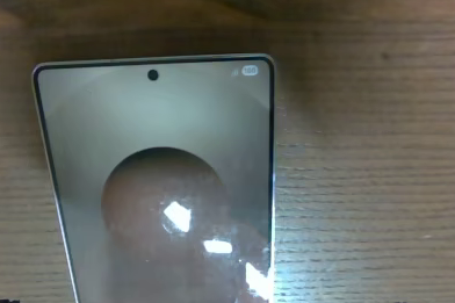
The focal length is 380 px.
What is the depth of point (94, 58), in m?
0.125
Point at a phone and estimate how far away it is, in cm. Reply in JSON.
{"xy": [157, 124], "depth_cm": 12.4}
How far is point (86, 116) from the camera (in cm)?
12.2
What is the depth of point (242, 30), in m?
0.124
